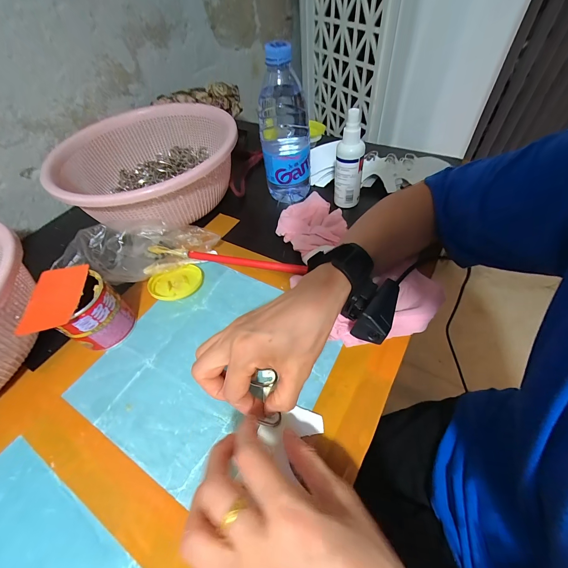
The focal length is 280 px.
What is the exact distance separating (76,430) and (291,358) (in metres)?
0.229

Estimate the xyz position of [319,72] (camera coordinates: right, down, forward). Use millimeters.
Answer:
(102, -605, 789)

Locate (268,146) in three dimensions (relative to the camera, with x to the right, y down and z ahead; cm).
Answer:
(-2.3, -20.4, 41.0)

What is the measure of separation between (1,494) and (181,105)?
22.51 inches

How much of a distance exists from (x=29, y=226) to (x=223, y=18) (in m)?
0.632

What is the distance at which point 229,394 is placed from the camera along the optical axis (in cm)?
22.0

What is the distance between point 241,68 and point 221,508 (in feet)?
3.071

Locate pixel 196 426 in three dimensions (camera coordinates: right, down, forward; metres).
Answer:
(-0.082, 0.135, 0.260)

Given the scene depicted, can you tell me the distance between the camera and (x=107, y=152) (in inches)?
19.37

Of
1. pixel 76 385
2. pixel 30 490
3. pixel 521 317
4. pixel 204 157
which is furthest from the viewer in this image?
pixel 521 317

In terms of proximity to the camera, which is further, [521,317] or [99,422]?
[521,317]

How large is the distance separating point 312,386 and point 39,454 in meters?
0.263

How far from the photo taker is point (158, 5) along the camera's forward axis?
0.530m

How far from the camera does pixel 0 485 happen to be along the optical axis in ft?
0.811

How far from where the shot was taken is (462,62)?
19.75 inches

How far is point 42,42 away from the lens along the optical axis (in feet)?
1.331

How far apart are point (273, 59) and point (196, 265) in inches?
10.47

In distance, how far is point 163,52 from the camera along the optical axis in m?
0.566

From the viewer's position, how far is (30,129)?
432 millimetres

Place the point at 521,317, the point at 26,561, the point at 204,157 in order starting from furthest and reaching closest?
the point at 521,317
the point at 204,157
the point at 26,561

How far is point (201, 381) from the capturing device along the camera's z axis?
0.767 feet

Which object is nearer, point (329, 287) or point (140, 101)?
point (329, 287)

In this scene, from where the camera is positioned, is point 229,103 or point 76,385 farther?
point 229,103
